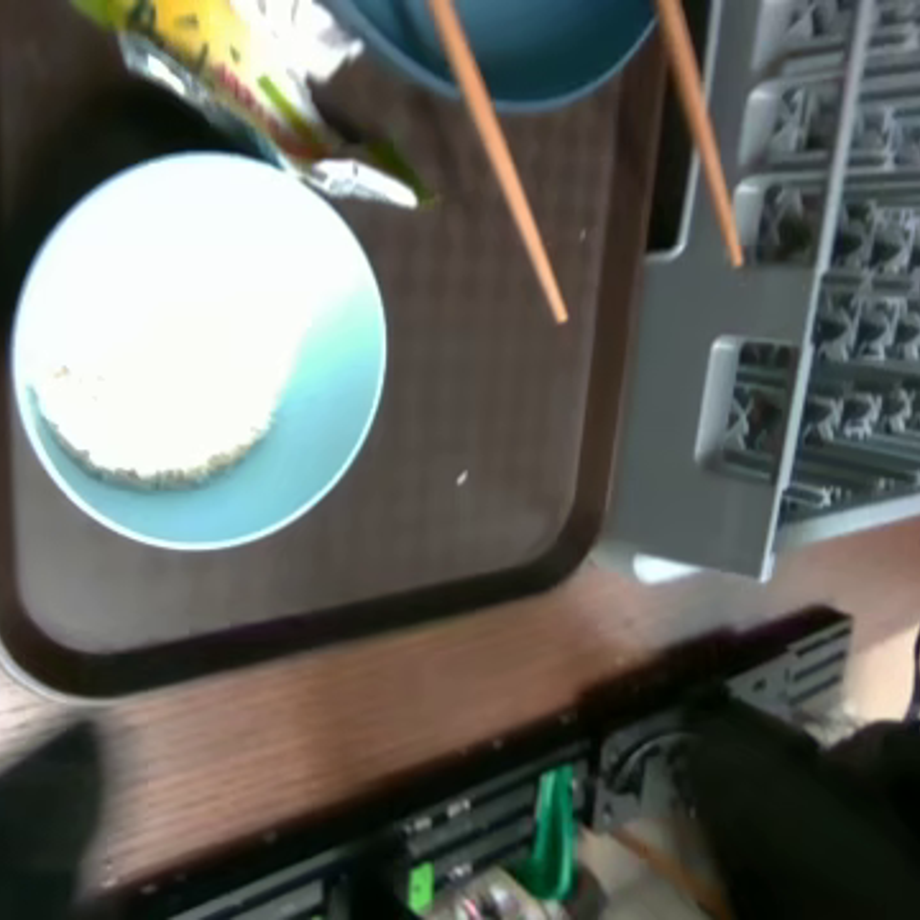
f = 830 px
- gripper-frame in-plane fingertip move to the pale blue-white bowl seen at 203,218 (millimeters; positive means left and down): (65, -23)
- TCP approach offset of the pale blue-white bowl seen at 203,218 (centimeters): 21.5
